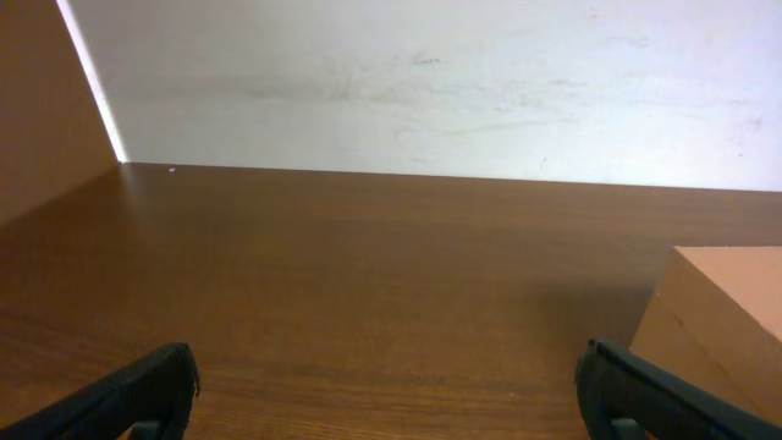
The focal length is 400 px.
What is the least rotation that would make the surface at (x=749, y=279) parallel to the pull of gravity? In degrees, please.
87°
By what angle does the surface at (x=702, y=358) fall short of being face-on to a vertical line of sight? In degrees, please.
88°
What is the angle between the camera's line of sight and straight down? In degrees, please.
61°
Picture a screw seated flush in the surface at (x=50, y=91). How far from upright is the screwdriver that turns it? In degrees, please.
89°
